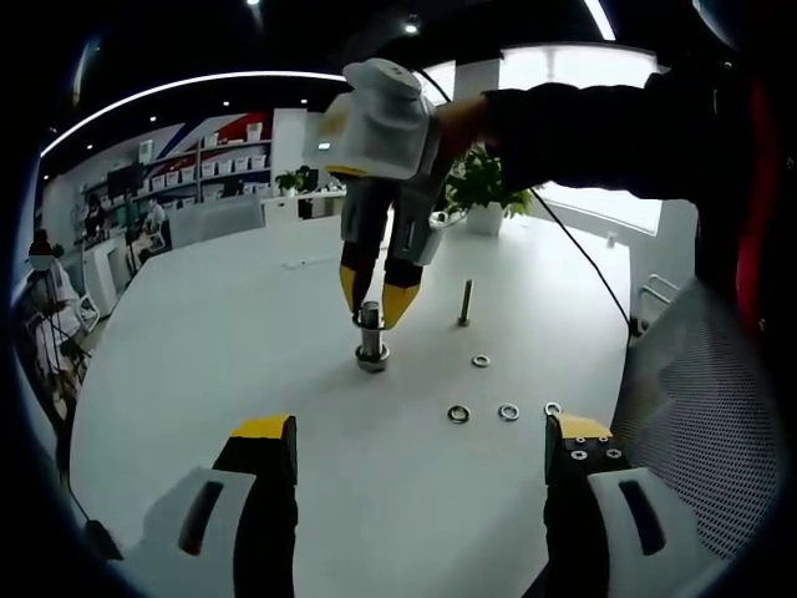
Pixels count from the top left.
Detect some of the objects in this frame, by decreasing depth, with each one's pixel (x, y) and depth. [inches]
- white storage bin: [254, 131], 133.9 in
- green potted plant: [289, 181], 108.9 in
- green potted plant: [473, 186], 31.2 in
- thin metal bolt: [463, 319], 13.2 in

